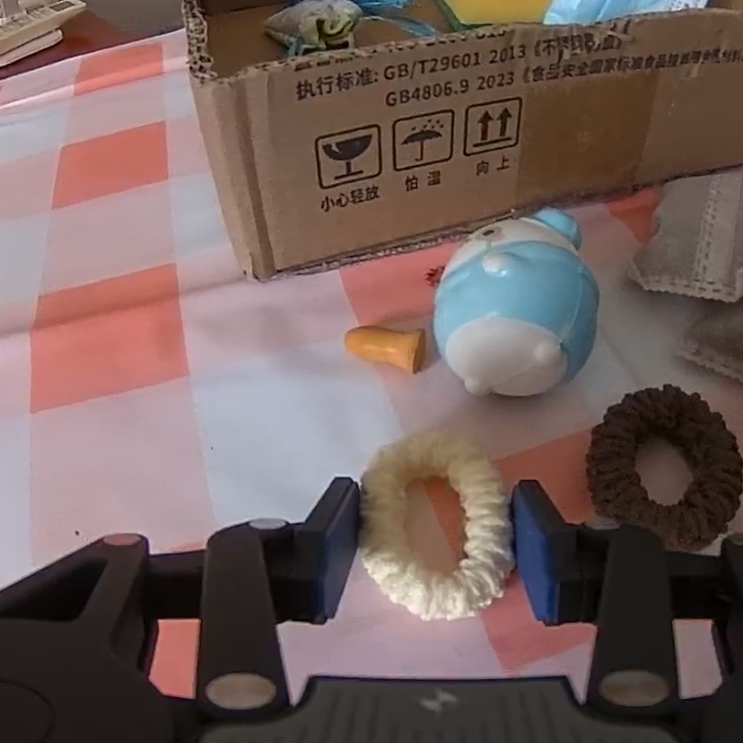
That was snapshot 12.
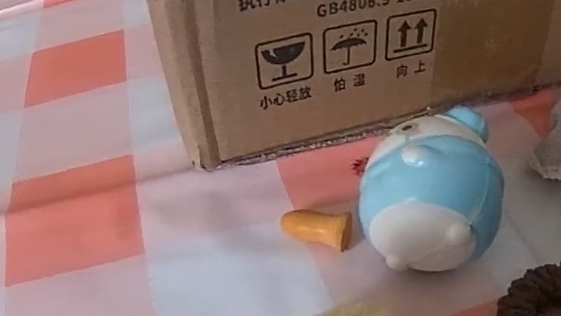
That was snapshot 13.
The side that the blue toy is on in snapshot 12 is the right.
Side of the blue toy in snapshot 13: right.
